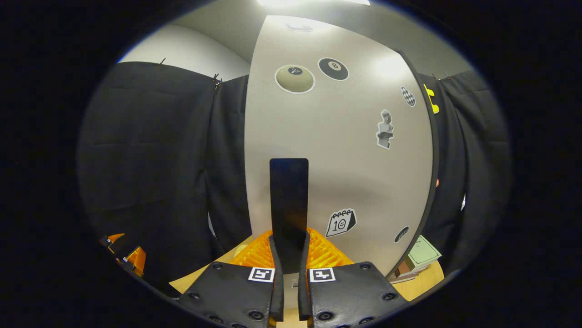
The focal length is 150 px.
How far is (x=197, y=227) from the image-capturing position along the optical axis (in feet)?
1.156

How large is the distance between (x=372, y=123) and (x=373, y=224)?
139mm

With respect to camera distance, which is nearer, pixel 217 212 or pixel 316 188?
pixel 316 188

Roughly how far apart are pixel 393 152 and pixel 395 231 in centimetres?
12.8

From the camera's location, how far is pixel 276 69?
12.9 cm

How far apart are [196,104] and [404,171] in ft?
1.904

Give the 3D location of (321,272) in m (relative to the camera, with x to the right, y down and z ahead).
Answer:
(0.018, 0.072, 0.065)

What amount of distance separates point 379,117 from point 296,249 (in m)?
0.186

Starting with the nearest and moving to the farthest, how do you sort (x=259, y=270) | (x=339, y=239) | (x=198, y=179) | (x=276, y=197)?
1. (x=259, y=270)
2. (x=276, y=197)
3. (x=339, y=239)
4. (x=198, y=179)

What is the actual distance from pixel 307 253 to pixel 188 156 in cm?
41.0

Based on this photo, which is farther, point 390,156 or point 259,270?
point 390,156

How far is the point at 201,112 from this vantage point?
397 millimetres

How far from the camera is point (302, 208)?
11.0 centimetres

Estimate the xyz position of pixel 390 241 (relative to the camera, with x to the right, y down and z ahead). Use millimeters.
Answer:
(147, 124, 150)

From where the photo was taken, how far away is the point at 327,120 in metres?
0.138

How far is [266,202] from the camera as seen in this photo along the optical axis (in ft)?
0.434

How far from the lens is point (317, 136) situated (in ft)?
0.454

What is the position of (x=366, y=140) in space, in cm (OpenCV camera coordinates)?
(8.3, -3.4, 14.2)

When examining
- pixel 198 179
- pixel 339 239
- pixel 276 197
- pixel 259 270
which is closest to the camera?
pixel 259 270

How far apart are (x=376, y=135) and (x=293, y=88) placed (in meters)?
0.110

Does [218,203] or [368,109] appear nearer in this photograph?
[368,109]

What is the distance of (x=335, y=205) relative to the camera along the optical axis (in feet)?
0.474

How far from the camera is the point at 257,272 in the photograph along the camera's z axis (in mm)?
64
